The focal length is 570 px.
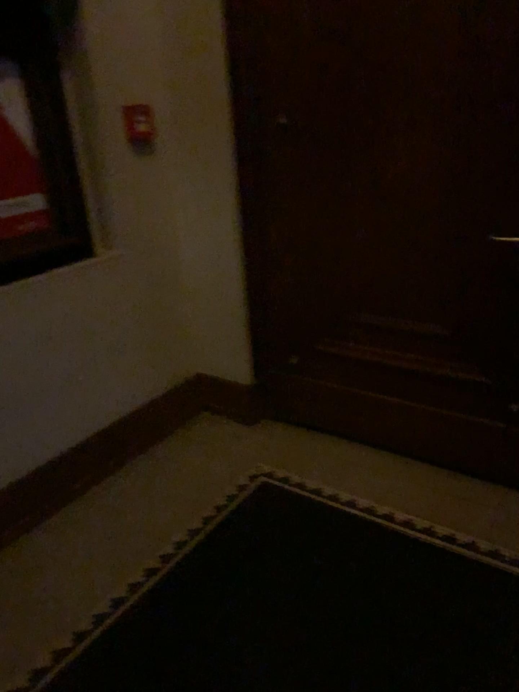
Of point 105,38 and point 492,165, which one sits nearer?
point 492,165

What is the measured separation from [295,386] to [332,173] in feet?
3.43

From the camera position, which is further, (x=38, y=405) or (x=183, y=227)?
(x=183, y=227)

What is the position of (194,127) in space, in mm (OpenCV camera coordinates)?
(-284, -944, 2557)

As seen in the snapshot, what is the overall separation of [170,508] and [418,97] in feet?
6.10

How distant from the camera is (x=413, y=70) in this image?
79.8 inches

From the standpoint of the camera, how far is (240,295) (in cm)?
277

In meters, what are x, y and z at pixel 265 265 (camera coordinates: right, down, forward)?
(0.03, -0.35, 2.72)

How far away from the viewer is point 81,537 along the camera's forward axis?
2.24 meters

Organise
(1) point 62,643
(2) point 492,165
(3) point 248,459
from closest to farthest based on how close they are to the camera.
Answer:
(1) point 62,643, (2) point 492,165, (3) point 248,459

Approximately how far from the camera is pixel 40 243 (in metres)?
2.24

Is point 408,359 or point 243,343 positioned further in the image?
point 243,343

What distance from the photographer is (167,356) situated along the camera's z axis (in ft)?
9.60

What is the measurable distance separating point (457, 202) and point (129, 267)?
143cm

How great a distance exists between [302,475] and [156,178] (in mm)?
1492

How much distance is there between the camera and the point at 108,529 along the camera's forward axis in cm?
227

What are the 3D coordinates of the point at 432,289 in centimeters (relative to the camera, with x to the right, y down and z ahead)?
(69, -20, 228)

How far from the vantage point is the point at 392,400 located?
2545mm

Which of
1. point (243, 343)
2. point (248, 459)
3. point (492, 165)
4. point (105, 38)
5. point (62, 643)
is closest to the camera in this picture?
point (62, 643)

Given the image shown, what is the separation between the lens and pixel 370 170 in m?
2.25

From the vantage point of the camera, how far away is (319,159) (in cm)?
235

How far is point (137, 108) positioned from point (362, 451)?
1.83 meters

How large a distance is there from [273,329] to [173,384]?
0.61m
